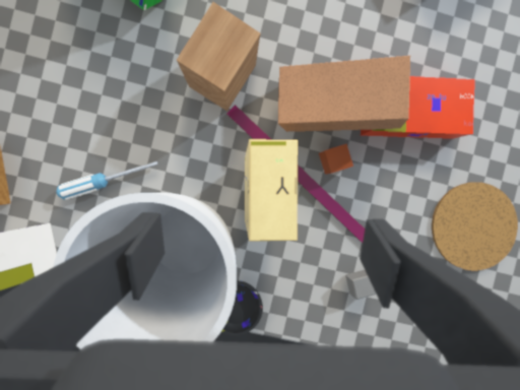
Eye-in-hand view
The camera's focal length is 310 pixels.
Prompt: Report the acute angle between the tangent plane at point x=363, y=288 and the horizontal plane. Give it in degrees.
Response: 0

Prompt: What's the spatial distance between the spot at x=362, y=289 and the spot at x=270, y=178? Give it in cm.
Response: 17

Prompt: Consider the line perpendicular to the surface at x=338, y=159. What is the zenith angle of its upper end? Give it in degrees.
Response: 0

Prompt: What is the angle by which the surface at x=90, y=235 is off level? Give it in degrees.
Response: 89

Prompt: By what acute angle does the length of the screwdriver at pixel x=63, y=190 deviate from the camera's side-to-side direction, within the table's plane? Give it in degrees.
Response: 18

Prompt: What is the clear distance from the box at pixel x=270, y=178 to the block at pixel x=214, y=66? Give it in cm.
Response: 5

